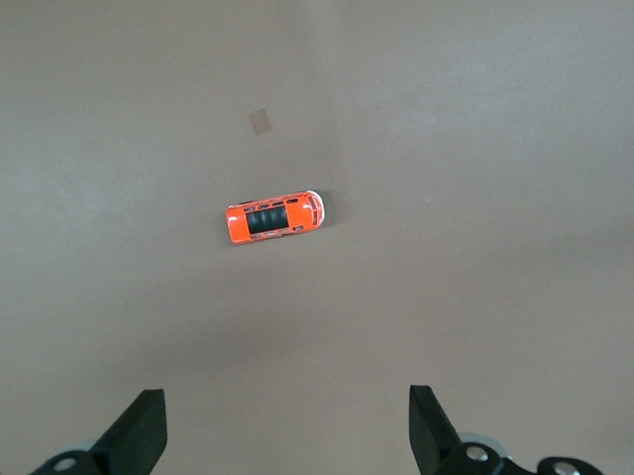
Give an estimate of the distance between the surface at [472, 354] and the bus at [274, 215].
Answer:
34.0 centimetres
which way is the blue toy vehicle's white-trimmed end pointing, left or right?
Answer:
Right, but the vehicle is orange.
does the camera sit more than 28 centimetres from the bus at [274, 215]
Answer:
Yes
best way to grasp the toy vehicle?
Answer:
Pinch gently across its narrow sides.
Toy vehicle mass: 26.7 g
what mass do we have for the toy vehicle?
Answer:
26.7 g
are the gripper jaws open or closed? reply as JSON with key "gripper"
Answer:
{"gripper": "open"}
